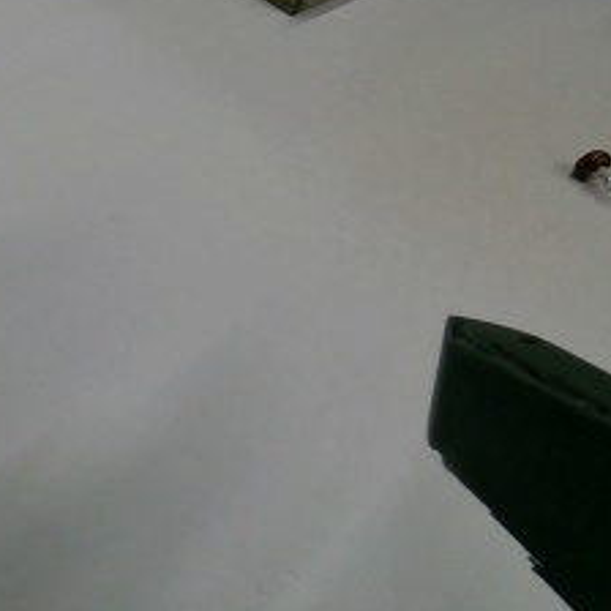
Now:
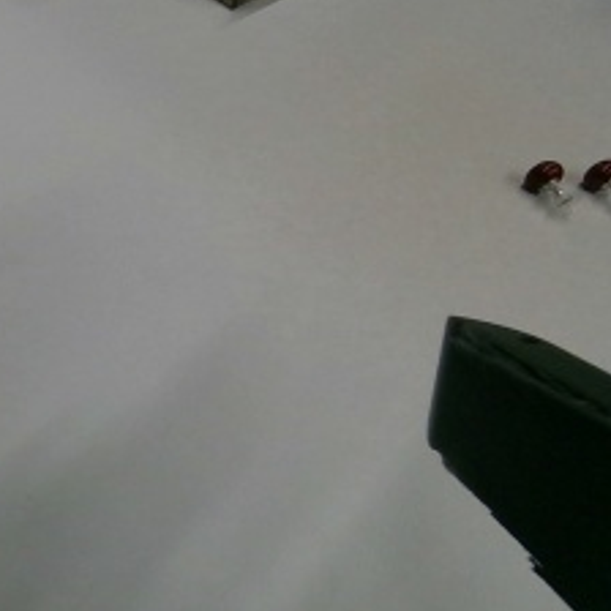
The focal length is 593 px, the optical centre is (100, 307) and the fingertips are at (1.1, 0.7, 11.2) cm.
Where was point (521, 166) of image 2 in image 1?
[570, 155]
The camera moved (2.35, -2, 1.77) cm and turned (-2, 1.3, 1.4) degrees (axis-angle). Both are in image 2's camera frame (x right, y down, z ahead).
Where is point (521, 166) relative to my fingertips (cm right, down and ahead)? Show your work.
Match in image 1: (570, 155)
Lens distortion: small
Corrected for the turn = (570, 155) rotated by (2, -1.3, -1.4) degrees = (549, 124)
Parallax in y = 124 - 166 = -42 px
Pixels from centre = 124 - 307 = -183 px
Depth = (focal length * move down - pixels from centre * move ahead) / parallax = (593 * (-2) - (-183) * 1.77) / (-42) = (-1186 - (-323.91)) / (-42) = -862.09 / (-42) = 20.5 cm
Right of the camera: about 14.7 cm
Down from the camera: about -5.0 cm
From the fingertips = (right, down, depth) - fingertips = (14.7, -5.0, 20.5) - (1.1, 0.7, 11.2) = (13.6, -5.7, 9.3) cm
Would the fingertips close on that exact spot? no
